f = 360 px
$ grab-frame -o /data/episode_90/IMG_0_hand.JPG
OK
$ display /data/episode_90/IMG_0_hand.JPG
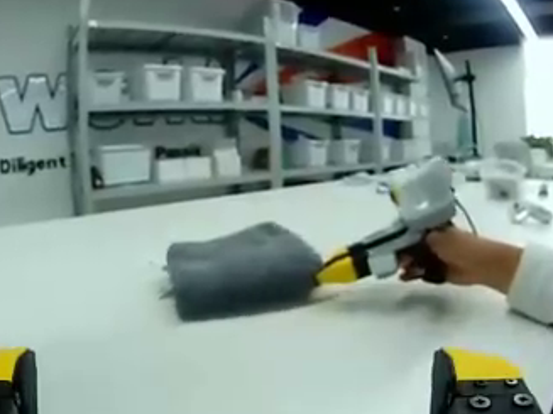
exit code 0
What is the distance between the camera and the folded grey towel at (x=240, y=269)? 42.8 cm
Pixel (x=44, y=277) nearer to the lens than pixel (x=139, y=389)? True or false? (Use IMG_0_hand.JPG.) false
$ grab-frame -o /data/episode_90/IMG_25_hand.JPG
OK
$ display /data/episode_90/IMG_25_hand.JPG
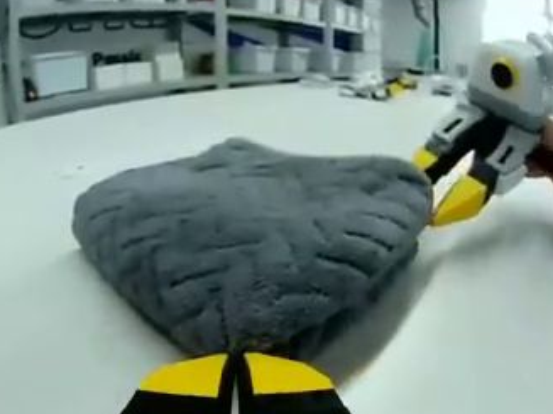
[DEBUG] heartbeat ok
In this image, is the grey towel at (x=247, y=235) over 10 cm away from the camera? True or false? true
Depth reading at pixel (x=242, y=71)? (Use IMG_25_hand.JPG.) 305.2 cm
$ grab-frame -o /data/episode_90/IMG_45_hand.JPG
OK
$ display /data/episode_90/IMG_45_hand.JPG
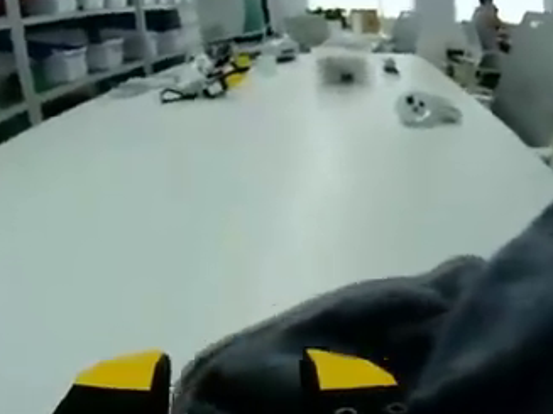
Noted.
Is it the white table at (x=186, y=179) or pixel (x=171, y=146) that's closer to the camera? the white table at (x=186, y=179)
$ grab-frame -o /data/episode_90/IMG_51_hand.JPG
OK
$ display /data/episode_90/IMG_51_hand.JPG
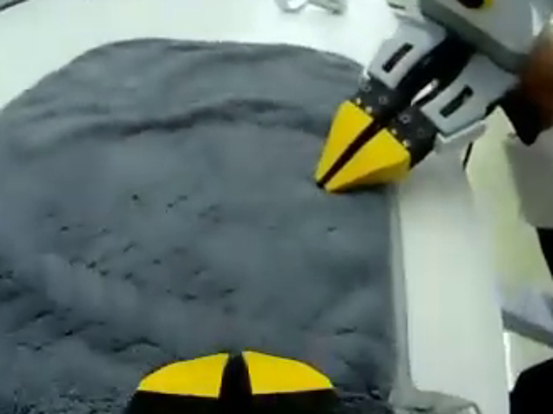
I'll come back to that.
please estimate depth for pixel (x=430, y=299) 15.2 cm
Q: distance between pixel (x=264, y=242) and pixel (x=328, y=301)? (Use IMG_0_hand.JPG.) 12.9 cm
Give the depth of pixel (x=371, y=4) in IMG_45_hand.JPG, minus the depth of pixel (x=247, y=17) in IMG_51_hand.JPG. 420.8 cm
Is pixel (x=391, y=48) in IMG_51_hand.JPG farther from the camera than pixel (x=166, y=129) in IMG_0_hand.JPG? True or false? false
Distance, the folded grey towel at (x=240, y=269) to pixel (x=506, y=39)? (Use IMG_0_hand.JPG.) 656.5 cm
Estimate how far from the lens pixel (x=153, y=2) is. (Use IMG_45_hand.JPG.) 307.2 cm
